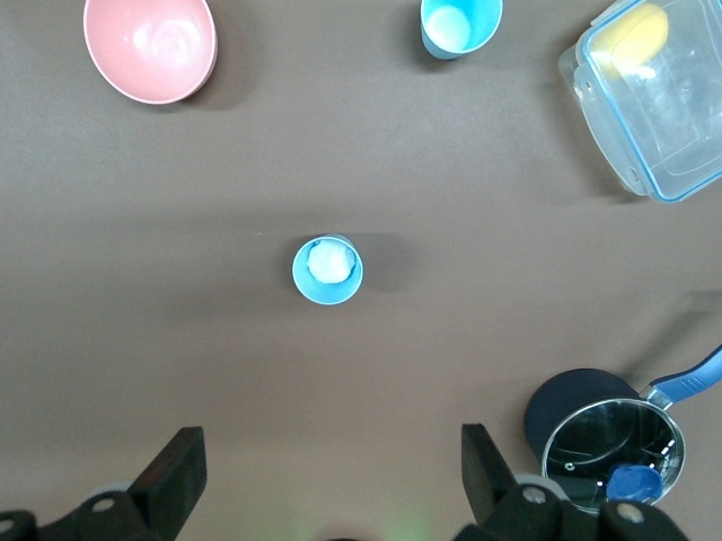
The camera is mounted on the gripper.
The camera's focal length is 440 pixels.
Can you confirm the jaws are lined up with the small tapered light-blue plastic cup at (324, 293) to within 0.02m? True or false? False.
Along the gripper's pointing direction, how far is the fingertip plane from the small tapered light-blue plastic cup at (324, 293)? 391mm.
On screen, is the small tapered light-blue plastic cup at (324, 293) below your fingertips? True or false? False.
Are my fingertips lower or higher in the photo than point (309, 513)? Higher.
